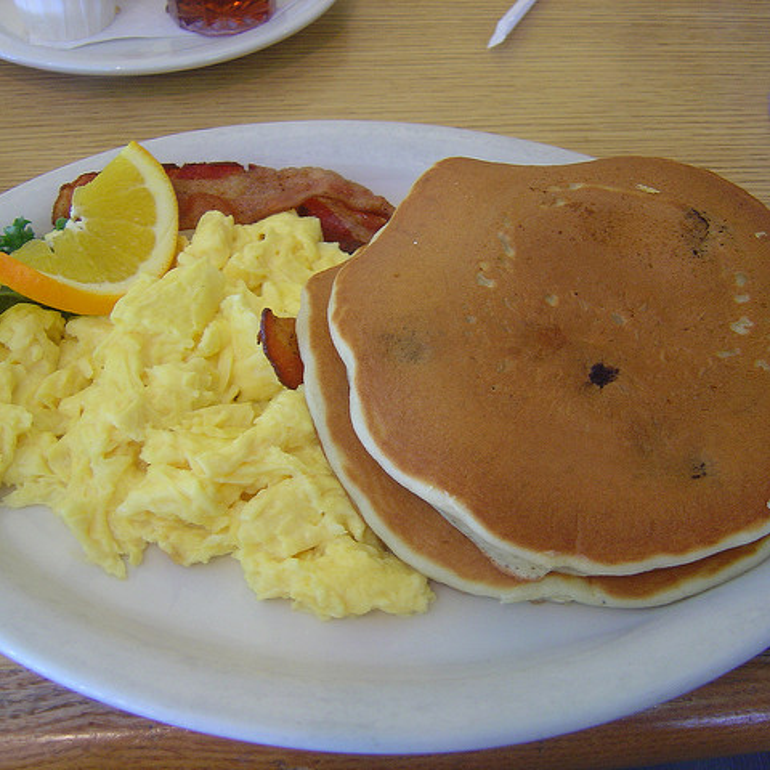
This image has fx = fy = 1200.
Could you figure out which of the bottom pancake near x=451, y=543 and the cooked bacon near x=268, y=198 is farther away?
The cooked bacon

